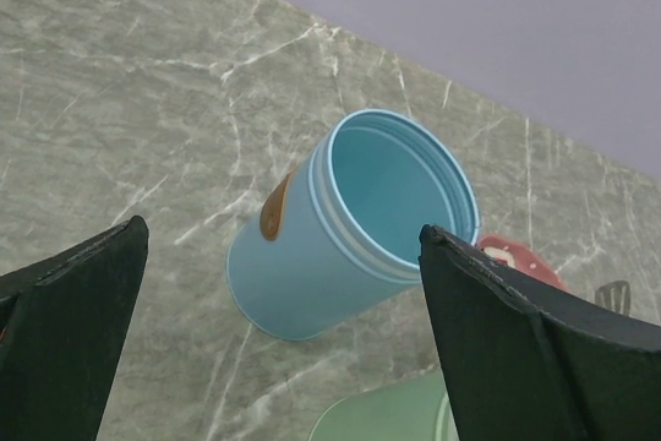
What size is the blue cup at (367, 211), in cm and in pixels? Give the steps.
Real size ~ 18.3 cm
Endpoints: (240, 309), (447, 150)
Apparent size = sqrt((447 - 240)**2 + (309 - 150)**2) = 261 px
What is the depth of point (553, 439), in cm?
7.1
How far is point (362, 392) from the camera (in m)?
0.344
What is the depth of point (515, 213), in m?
0.580
